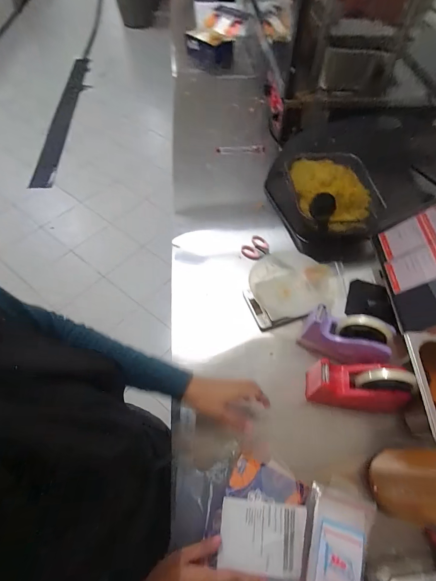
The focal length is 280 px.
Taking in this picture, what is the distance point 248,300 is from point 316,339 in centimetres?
16.6

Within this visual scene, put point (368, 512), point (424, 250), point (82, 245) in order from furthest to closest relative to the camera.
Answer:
point (82, 245), point (424, 250), point (368, 512)

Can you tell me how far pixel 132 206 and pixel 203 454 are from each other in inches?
75.09

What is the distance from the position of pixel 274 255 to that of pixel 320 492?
465mm

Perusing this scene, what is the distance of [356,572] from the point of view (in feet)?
1.05

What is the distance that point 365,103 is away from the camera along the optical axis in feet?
2.82

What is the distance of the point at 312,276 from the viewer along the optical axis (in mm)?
613

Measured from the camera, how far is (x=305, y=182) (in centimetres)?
79.6

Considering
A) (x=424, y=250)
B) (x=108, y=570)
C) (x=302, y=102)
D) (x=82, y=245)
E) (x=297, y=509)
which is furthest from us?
(x=82, y=245)

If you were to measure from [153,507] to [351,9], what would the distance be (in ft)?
3.69

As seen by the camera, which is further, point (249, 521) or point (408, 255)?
point (408, 255)

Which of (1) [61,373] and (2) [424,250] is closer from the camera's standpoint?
(1) [61,373]

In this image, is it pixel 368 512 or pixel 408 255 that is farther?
pixel 408 255

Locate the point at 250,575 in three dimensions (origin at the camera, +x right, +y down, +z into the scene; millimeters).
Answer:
(42, 360, 301)

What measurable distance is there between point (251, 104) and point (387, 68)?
44.8cm

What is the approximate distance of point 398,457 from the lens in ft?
1.20

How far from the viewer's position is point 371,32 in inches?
30.27

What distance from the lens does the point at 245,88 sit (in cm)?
114.7

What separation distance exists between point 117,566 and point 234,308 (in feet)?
1.76

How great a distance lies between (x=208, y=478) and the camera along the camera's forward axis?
1.350ft

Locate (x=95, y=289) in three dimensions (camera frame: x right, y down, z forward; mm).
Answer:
(-656, 26, 1596)

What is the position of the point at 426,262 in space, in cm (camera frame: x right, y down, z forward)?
(39.2, -4.4, 50.6)

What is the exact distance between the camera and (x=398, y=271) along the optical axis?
1.778ft
